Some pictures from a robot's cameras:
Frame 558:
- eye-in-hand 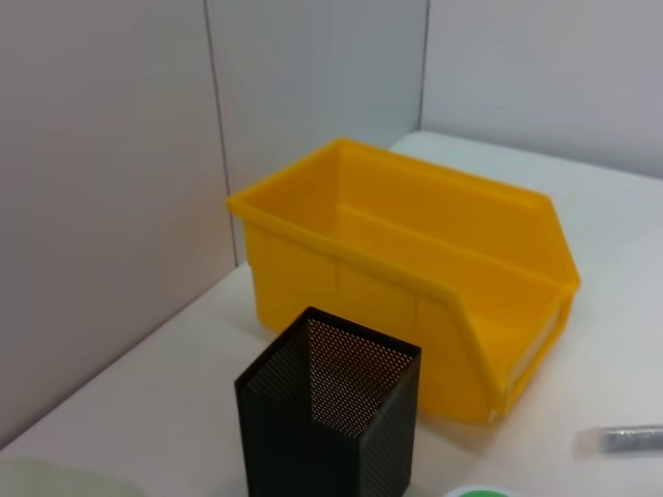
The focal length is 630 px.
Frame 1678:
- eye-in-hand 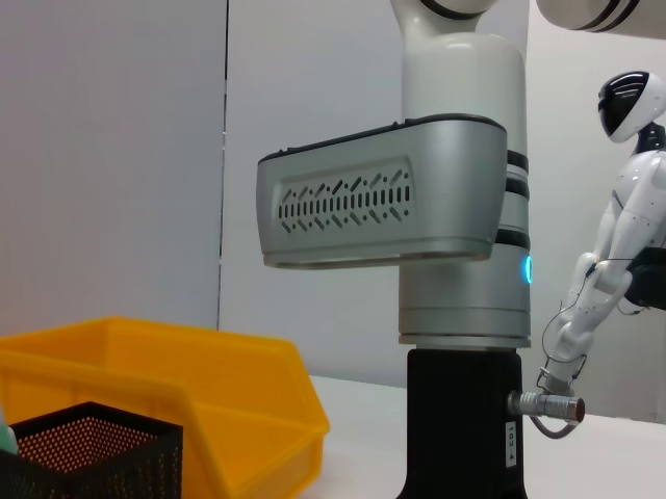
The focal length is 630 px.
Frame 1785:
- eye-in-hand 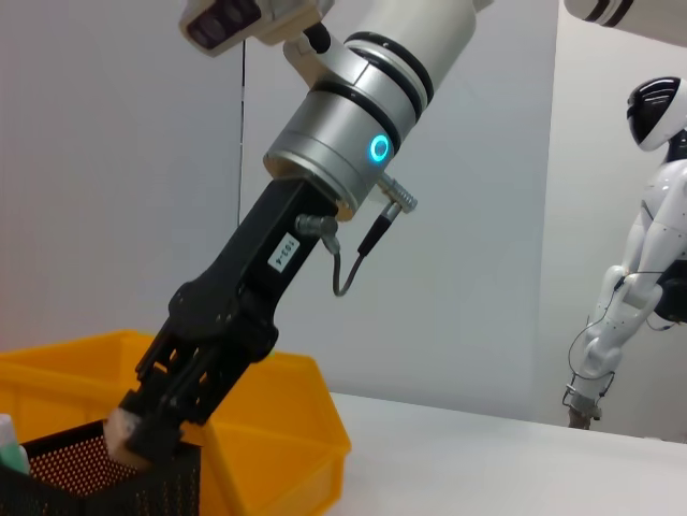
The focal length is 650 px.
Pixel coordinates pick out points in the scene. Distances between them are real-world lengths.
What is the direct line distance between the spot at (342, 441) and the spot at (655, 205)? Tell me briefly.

The distance is about 172.0 centimetres.

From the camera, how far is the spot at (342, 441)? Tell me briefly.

It's roughly 48.0 centimetres from the lens.

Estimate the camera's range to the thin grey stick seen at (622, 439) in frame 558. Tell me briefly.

Its depth is about 41.0 centimetres.

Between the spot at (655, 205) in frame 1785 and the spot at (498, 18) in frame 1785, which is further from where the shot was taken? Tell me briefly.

The spot at (655, 205) in frame 1785 is farther.

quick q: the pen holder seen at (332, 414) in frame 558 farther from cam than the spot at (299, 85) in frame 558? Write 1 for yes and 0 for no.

0

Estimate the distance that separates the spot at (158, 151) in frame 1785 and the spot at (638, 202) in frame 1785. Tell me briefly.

It comes to 219.4 centimetres.

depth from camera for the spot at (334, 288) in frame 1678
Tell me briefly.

Close to 87.8 centimetres.

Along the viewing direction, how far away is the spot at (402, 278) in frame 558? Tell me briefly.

Estimated at 38.1 centimetres.

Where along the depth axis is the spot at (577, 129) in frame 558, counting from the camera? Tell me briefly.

79.2 centimetres.

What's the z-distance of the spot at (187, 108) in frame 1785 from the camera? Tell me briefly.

77.2 centimetres or so.

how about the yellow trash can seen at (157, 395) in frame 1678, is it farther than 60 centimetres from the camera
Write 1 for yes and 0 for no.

0

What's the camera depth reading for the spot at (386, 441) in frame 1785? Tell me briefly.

That's 68.0 centimetres.

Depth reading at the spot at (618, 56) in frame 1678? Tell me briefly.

Roughly 244.5 centimetres from the viewpoint.

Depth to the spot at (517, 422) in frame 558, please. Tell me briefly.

The depth is 43.6 centimetres.

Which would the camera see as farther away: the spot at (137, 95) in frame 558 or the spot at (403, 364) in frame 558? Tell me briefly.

It would be the spot at (137, 95) in frame 558.

